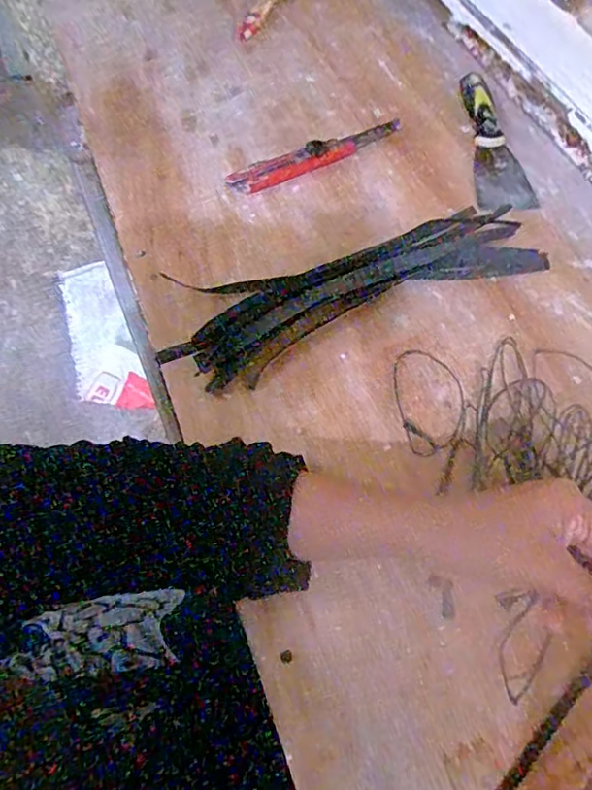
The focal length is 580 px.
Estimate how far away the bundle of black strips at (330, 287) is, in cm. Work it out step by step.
Edges: (157, 353), (550, 268)
Physical size parallel to the image plane ≈ 34.3 cm
Size in the image = √((550 − 157)² + (353 − 268)²) = 402 px
Distance from the camera = focal length × physical size ÷ size in the image = 580 × 34.3 ÷ 402 = 49.5 cm
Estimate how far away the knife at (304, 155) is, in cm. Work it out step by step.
Edges: (229, 188), (399, 121)
Physical size parallel to the image plane ≈ 18.4 cm
Size in the image = √((399 − 229)² + (188 − 121)²) = 183 px
Distance from the camera = focal length × physical size ÷ size in the image = 580 × 18.4 ÷ 183 = 58.3 cm
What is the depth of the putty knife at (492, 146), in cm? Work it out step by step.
Edges: (463, 75), (522, 210)
Physical size parallel to the image plane ≈ 15.2 cm
Size in the image = √((522 − 463)² + (210 − 75)²) = 147 px
Distance from the camera = focal length × physical size ÷ size in the image = 580 × 15.2 ÷ 147 = 60.0 cm
